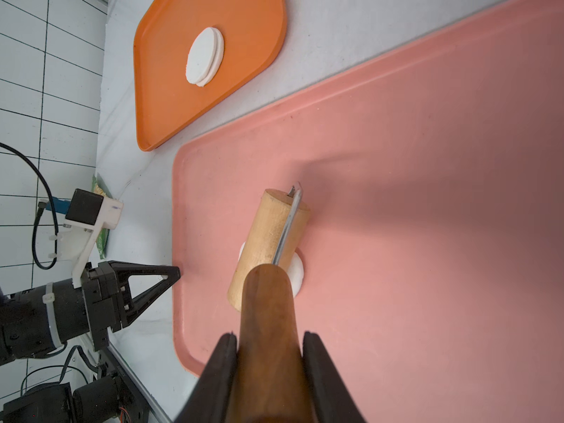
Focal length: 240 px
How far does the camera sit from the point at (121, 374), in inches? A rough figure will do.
The depth is 15 in.
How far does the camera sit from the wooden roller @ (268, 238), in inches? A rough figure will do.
The depth is 7 in.
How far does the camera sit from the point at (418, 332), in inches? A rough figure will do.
The depth is 6 in.
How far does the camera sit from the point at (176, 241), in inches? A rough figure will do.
The depth is 12 in.
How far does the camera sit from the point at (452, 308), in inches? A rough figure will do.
The depth is 6 in.
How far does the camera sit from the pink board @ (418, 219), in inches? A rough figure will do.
The depth is 6 in.
